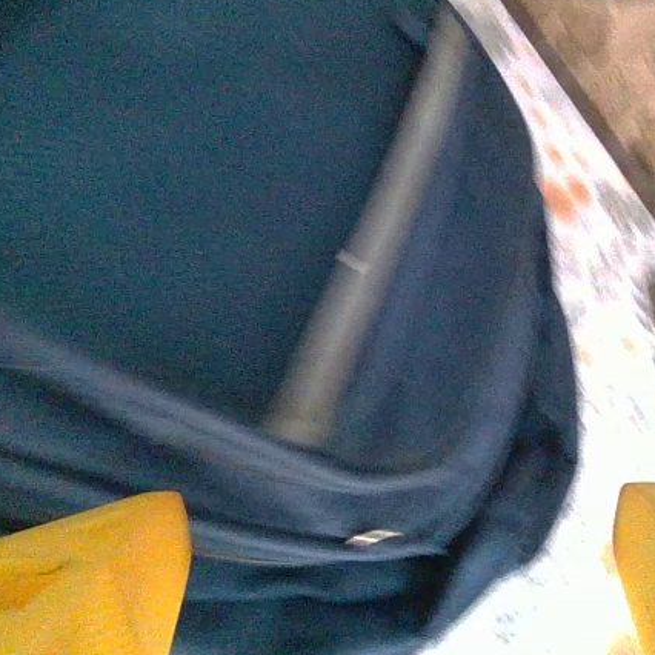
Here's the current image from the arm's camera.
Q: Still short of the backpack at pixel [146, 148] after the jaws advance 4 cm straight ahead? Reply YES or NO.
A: YES
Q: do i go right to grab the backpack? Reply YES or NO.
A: NO
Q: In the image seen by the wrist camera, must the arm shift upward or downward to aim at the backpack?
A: up
